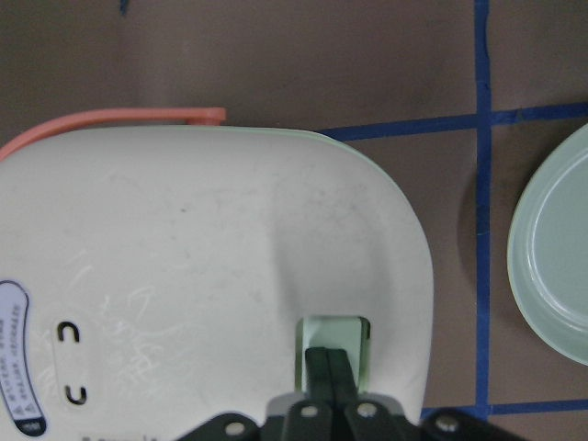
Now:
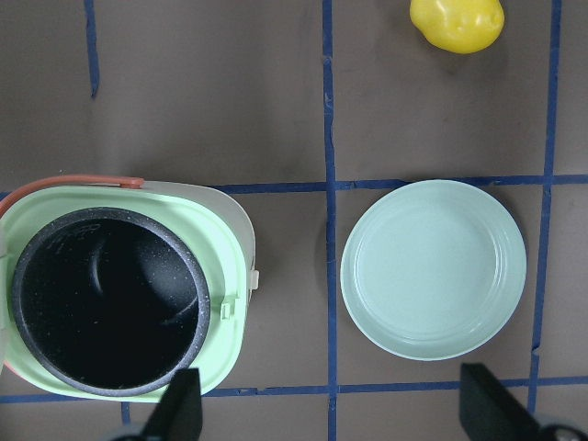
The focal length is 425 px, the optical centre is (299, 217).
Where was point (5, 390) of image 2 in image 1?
hidden
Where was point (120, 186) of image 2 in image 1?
[187, 122]
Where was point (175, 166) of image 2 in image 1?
[248, 107]
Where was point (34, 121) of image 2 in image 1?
[44, 55]
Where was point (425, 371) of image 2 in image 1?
out of view
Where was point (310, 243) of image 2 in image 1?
[452, 207]
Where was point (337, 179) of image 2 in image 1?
[494, 108]
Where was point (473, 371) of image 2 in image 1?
on the gripper
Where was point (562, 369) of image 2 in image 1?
out of view
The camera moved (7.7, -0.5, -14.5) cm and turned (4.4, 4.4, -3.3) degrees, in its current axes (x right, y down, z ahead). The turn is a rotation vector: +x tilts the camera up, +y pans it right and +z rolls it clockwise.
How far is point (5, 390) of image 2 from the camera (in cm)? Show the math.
In image 1: hidden, so can't triangulate
Depth ≈ 49.6 cm
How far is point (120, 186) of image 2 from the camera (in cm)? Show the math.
In image 1: (187, 122)
Lens distortion: small
Corrected for the turn = (187, 122) rotated by (-4.4, -4.4, 3.3) degrees = (158, 147)
Parallax in y = 147 − 186 = -39 px
Pixels from centre = 147 − 217 = -70 px
Depth = (focal length × move down − pixels from centre × move ahead) / parallax = (425 × (-0.5) − (-70) × (-14.5)) / (-39) = (-212.5 − 1015) / (-39) = -1227.5 / (-39) = 31.5 cm
